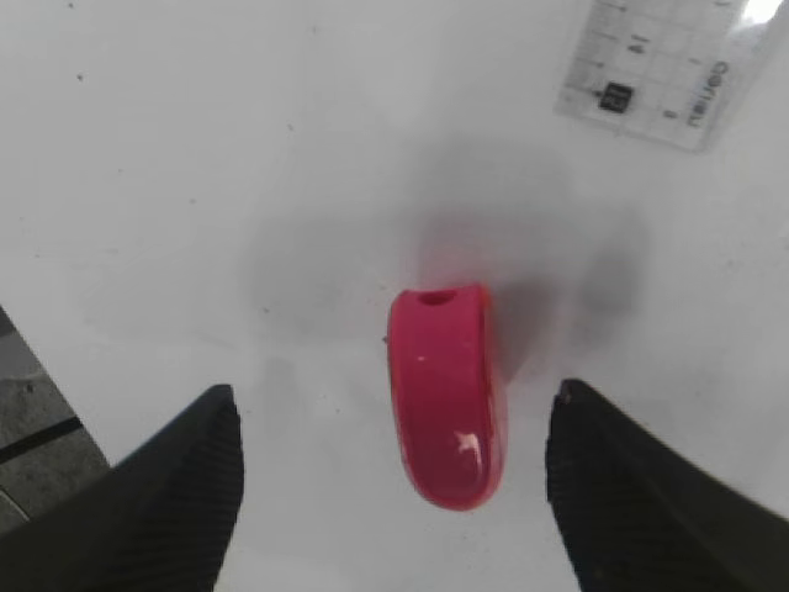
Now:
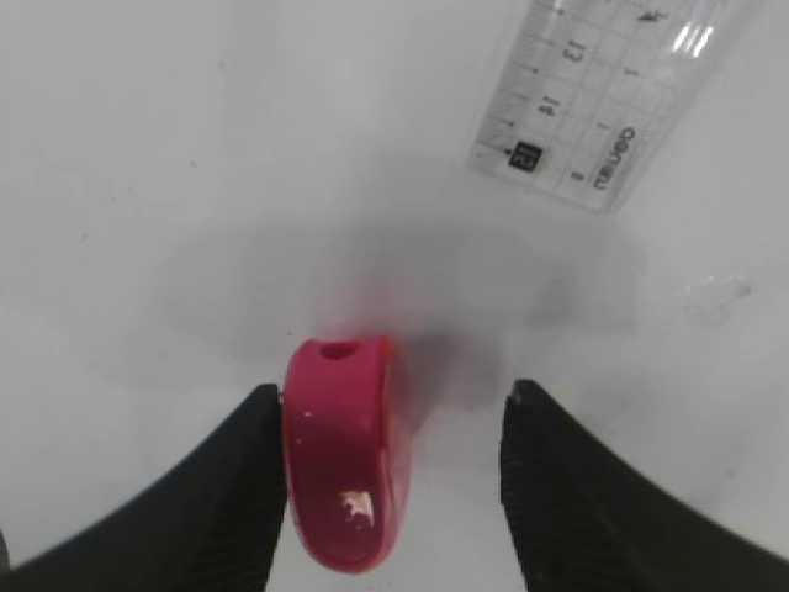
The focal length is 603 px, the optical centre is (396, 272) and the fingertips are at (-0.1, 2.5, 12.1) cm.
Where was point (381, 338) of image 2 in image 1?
[475, 285]
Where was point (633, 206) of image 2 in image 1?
[729, 143]
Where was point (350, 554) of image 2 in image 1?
[459, 492]
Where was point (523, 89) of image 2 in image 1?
[611, 29]
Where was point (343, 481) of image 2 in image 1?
[449, 424]
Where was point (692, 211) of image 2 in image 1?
out of view
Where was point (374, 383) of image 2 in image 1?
[475, 327]
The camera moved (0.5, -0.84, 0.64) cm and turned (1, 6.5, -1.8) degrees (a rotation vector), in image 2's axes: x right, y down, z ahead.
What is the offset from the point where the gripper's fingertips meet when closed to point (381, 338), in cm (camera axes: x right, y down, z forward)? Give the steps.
Match in image 1: (475, 285)
Lens distortion: small
Corrected for the turn = (475, 285) rotated by (-1, -6.5, 1.8) degrees = (406, 297)
Shift in y = 297 - 338 = -41 px
Pixels from centre = 297 - 272 = 25 px
Depth = (focal length * move down - pixels from centre * move ahead) / shift = (603 * (-0.84) - 25 * 0.64) / (-41) = (-506.52 - 16) / (-41) = -522.52 / (-41) = 12.7 cm
Right of the camera = (x - centre x) * depth / focal length = (381 - 396) * 12.7 / 603 = -0.3 cm
Down from the camera = (y - centre y) * depth / focal length = (338 - 272) * 12.7 / 603 = 1.4 cm
From the fingertips = (right, down, depth) - fingertips = (-0.3, 1.4, 12.7) - (-0.1, 2.5, 12.1) = (-0.2, -1.1, 0.6) cm
If I closed now, would that point be between the fingertips? maybe
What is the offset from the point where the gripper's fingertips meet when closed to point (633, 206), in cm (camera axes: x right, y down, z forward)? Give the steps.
Match in image 1: (729, 143)
Lens distortion: small
Corrected for the turn = (729, 143) rotated by (-1, -6.5, 1.8) degrees = (647, 169)
Shift in y = 169 - 206 = -37 px
Pixels from centre = 169 - 272 = -103 px
Depth = (focal length * move down - pixels from centre * move ahead) / shift = (603 * (-0.84) - (-103) * 0.64) / (-37) = (-506.52 - (-65.92)) / (-37) = -440.6 / (-37) = 11.9 cm
Right of the camera = (x - centre x) * depth / focal length = (633 - 396) * 11.9 / 603 = 4.7 cm
Down from the camera = (y - centre y) * depth / focal length = (206 - 272) * 11.9 / 603 = -1.3 cm
From the fingertips = (right, down, depth) - fingertips = (4.7, -1.3, 11.9) - (-0.1, 2.5, 12.1) = (4.8, -3.8, -0.2) cm
If I closed now, would that point be between the fingertips? no
